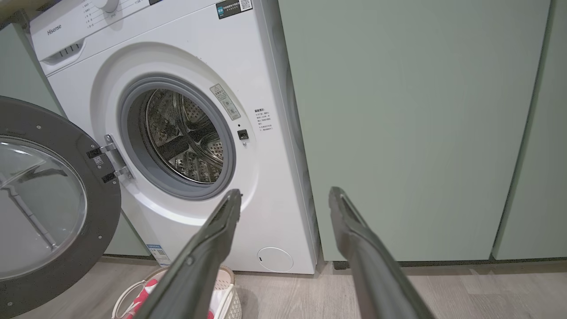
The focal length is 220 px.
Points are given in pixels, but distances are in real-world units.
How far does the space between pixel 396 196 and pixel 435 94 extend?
225mm

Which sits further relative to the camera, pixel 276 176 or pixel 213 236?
pixel 276 176

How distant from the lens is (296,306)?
0.600m

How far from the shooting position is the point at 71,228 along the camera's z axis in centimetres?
51.4

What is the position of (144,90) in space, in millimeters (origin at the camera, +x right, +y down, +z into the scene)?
(-332, -168, 510)

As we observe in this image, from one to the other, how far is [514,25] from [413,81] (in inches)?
6.74

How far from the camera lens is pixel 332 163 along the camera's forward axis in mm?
476

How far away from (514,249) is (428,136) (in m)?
0.381

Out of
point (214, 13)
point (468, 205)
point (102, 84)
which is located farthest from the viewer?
point (102, 84)

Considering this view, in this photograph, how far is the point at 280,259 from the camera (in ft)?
2.121

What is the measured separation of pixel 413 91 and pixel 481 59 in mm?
117

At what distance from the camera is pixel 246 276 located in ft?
2.384

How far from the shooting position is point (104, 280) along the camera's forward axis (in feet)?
2.862

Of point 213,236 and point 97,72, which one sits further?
point 97,72

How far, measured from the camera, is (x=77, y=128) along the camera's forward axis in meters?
0.530

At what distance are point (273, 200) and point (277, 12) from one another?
40.5 centimetres

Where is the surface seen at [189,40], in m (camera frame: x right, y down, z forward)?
(-0.183, -0.238, 0.418)

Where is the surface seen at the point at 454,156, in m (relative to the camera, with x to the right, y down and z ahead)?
(0.345, -0.008, 0.421)

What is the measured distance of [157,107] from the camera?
2.096ft

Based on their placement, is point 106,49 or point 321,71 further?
point 106,49

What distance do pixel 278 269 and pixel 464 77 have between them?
662 mm

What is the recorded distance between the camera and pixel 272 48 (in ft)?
1.342

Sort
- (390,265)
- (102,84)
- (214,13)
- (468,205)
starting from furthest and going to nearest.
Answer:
(102,84)
(468,205)
(214,13)
(390,265)
